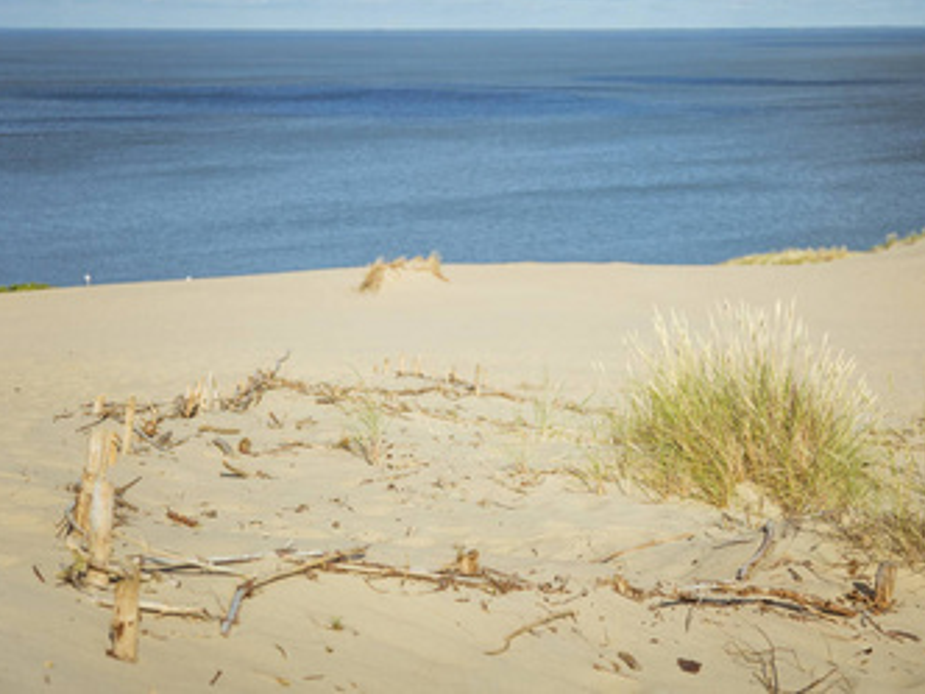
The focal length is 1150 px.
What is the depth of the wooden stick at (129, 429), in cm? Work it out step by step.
Edge pixels: (132, 397), (126, 454)
Physical size ≈ 33.2 cm
Size in pixels = √((132 − 126)² + (454 − 397)²) = 57 px
Distance = focal length × physical size ÷ size in pixels = 1150 × 33.2 ÷ 57 = 669.8 cm
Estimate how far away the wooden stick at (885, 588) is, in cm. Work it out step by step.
Edge pixels: (887, 560), (881, 610)
Physical size ≈ 20.9 cm
Size in pixels = √((887 − 881)² + (610 − 560)²) = 50 px
Distance = focal length × physical size ÷ size in pixels = 1150 × 20.9 ÷ 50 = 480.7 cm
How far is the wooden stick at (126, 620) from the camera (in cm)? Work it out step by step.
Edge pixels: (132, 564), (122, 661)
Physical size ≈ 29.8 cm
Size in pixels = √((132 − 122)² + (661 − 564)²) = 98 px
Distance = focal length × physical size ÷ size in pixels = 1150 × 29.8 ÷ 98 = 349.7 cm
